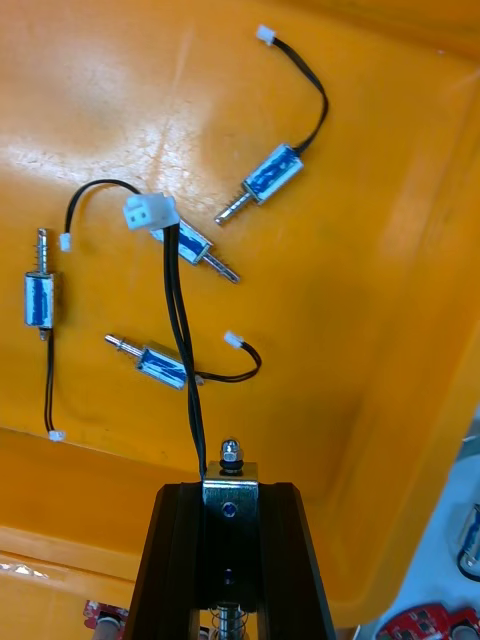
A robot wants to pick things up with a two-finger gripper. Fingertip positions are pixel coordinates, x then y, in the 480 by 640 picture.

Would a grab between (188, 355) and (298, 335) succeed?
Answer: Yes

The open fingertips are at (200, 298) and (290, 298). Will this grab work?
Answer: No

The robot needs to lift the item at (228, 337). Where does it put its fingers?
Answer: [[209, 365], [283, 337]]

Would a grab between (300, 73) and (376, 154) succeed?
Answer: No

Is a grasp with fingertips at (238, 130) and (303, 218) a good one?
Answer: Yes

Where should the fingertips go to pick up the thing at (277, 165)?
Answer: [[243, 127], [293, 225]]

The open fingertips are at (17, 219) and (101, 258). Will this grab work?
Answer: No

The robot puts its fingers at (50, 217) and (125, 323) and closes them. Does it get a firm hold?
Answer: No

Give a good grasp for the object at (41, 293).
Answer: [[15, 274], [81, 281]]

